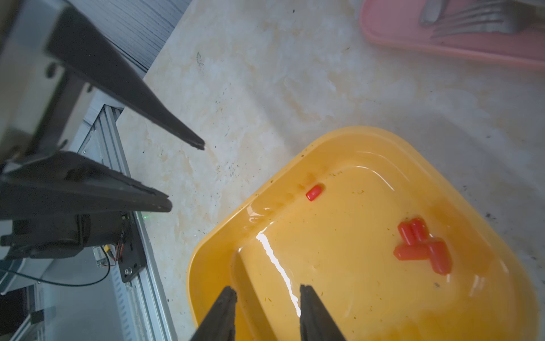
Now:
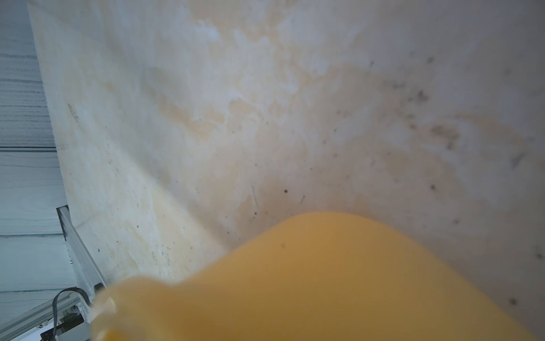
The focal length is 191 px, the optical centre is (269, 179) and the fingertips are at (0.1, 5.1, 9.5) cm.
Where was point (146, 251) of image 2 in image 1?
[212, 164]
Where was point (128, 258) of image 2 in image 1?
[184, 164]
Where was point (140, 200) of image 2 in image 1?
[231, 133]
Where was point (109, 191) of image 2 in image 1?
[200, 117]
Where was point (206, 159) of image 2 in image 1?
[300, 130]
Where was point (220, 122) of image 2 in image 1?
[317, 120]
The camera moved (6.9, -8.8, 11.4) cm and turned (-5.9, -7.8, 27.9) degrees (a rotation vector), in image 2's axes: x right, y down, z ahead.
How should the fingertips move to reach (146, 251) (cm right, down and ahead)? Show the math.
Match in image 1: (212, 164)
Lens distortion: small
Corrected for the turn = (212, 164) rotated by (5.9, 7.8, -27.9) degrees = (233, 167)
Shift in x = 233 − 146 = 87 px
Pixels from centre = 233 − 269 = -36 px
Depth = (focal length × move right − pixels from centre × move ahead) ÷ shift = (191 × 6.9 − (-36) × 11.4) ÷ 87 = (1317.9 − (-410.4)) ÷ 87 = 1728.3 ÷ 87 = 19.9 cm
Right of the camera ≈ -12.8 cm
Down from the camera ≈ 7.0 cm
From the fingertips = (right, down, depth) − fingertips = (-12.8, 7.0, 19.9) − (0.1, 5.1, 9.5) = (-12.9, 1.9, 10.4) cm
Between the fingers? no
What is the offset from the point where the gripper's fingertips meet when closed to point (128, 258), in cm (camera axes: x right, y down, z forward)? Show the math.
Match in image 1: (184, 164)
Lens distortion: small
Corrected for the turn = (184, 164) rotated by (5.9, 7.8, -27.9) degrees = (211, 180)
Shift in x = 211 − 128 = 83 px
Pixels from centre = 211 − 269 = -58 px
Depth = (focal length × move right − pixels from centre × move ahead) ÷ shift = (191 × 6.9 − (-58) × 11.4) ÷ 83 = (1317.9 − (-661.2)) ÷ 83 = 1979.1 ÷ 83 = 23.8 cm
Right of the camera ≈ -17.6 cm
Down from the camera ≈ 9.2 cm
From the fingertips = (right, down, depth) − fingertips = (-17.6, 9.2, 23.8) − (0.1, 5.1, 9.5) = (-17.7, 4.1, 14.3) cm
Between the fingers? no
